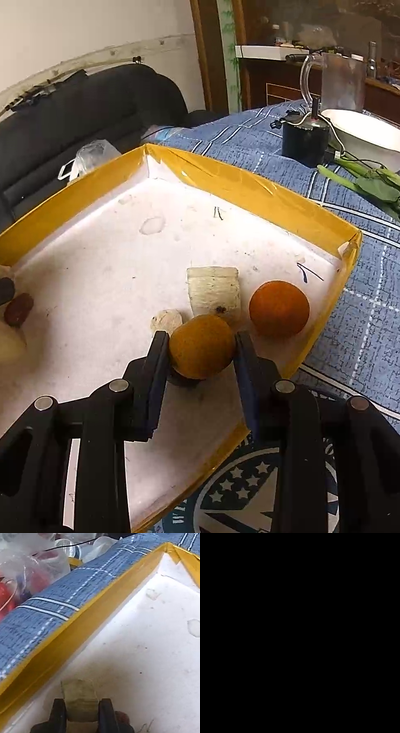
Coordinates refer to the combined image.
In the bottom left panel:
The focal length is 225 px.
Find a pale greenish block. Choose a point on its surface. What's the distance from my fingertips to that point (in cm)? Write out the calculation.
Where the fingertips would meet: pixel (80, 706), depth: about 13.1 cm
Pale greenish block: pixel (80, 699), depth: about 11.1 cm
Forward = object depth - fingertip depth = 11.1 - 13.1 = -2.0 cm
Right of the fingertips: about 0.0 cm
Down from the fingertips: about -0.9 cm
Straight-line distance = sqrt(forward^2 + right^2 + down^2) = sqrt((-2.0)^2 + 0.0^2 + (-0.9)^2) = 2.2 cm
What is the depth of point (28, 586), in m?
0.519
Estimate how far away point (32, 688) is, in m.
0.132
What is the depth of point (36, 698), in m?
0.144
